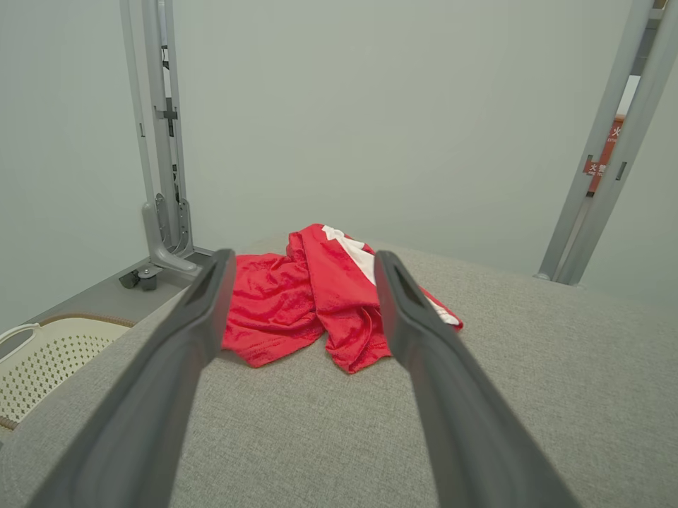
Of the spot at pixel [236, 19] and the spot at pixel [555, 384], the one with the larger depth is the spot at pixel [236, 19].
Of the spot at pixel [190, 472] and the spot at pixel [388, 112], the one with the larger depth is the spot at pixel [388, 112].
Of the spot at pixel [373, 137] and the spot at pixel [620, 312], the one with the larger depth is the spot at pixel [373, 137].
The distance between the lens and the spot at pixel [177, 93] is 35.3 in.
